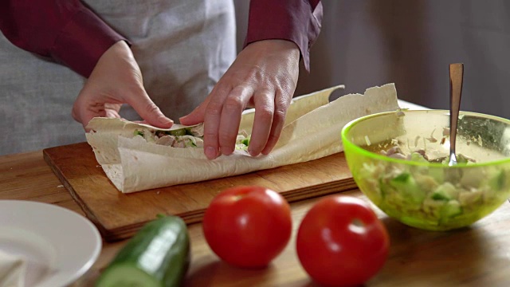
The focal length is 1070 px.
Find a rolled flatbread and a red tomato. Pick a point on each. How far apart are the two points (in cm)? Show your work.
Rolled flatbread: at (194, 165), depth ≈ 116.5 cm
Red tomato: at (248, 226), depth ≈ 92.6 cm
Difference in the image plane ≈ 7.7 cm
Depth difference = 116.5 - 92.6 = 23.9 cm
Total distance = √(difference in the image plane² + depth difference²) = √(7.7² + 23.9²) = 25.1 cm
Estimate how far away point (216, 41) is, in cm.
158.7
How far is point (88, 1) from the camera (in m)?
1.476
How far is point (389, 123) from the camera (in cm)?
111.0
